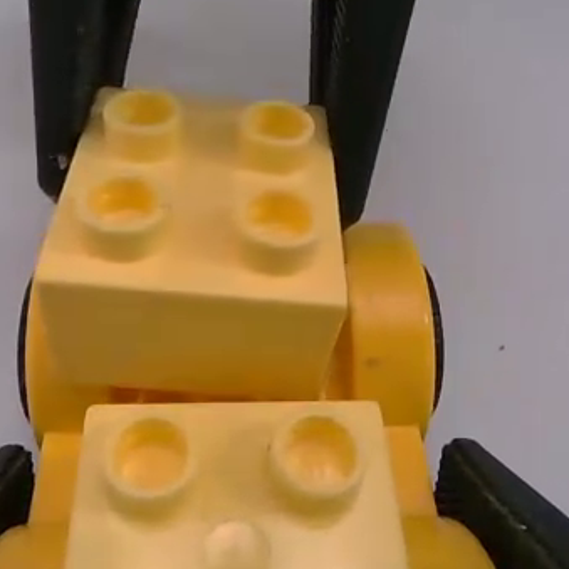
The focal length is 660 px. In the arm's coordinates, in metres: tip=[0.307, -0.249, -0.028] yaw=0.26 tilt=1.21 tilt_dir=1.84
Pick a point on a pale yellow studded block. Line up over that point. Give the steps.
Pale yellow studded block: at (234, 563)
Where the gripper would land: (242, 480)
Error right in the image ~ 0.000 m
Error up in the image ~ -0.022 m
Image right, in the arm's axes = (cos(yaw), sin(yaw)) = (cos(0.26), sin(0.26)) = (0.966, 0.257)
Image up, in the arm's axes = (-sin(yaw), cos(yaw)) = (-0.257, 0.966)
Move = error right * image right + error up * image up = 0.000 * (0.966, 0.257) + (-0.022) * (-0.257, 0.966) = (0.006, -0.021) m
Goal = tip + move = (0.307, -0.249) + (0.006, -0.021) = (0.313, -0.270) m
Distance to move = sqrt(0.006**2 + (-0.021)**2) = 0.022 m
Lined up already (within 0.02 m)? 0.022 >= 0.02, so no
